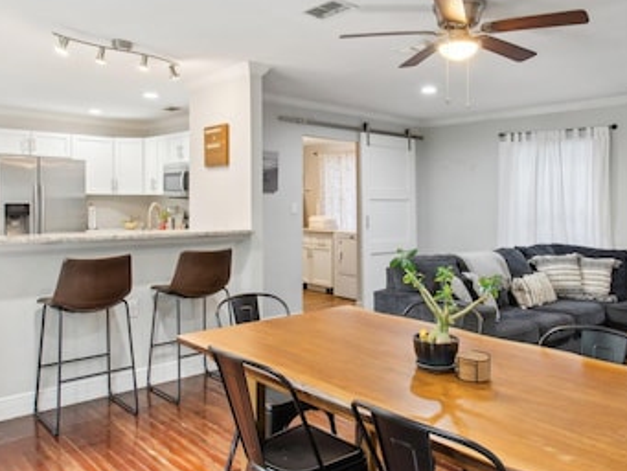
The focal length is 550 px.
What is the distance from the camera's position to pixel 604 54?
399 centimetres

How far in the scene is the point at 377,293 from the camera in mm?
5079

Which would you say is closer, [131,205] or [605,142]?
[605,142]

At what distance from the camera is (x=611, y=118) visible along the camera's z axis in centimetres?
562

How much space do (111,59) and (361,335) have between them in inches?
123

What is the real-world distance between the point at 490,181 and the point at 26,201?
5.39 meters

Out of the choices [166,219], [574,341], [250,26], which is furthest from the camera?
[166,219]

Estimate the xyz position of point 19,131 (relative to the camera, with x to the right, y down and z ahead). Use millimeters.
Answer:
(-3420, -1222, 6500)

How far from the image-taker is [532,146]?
6.17m

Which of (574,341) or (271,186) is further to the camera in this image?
(271,186)

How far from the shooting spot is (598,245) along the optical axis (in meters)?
5.69

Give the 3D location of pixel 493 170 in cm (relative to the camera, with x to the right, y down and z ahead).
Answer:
(222, -81, 668)

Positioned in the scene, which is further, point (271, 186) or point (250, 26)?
point (271, 186)

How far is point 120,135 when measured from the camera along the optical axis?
7.63 meters

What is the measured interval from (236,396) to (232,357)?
0.14 metres

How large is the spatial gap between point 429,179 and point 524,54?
14.8 feet

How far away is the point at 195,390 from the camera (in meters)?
4.06

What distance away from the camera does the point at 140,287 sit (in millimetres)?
4085

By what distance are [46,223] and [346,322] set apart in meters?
4.84

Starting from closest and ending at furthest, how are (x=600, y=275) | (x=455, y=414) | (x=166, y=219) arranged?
(x=455, y=414) < (x=600, y=275) < (x=166, y=219)

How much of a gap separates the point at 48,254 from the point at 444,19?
9.28 ft

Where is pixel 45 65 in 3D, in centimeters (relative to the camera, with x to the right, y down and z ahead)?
(-214, -137, 443)

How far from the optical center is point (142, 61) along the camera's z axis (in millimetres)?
4183
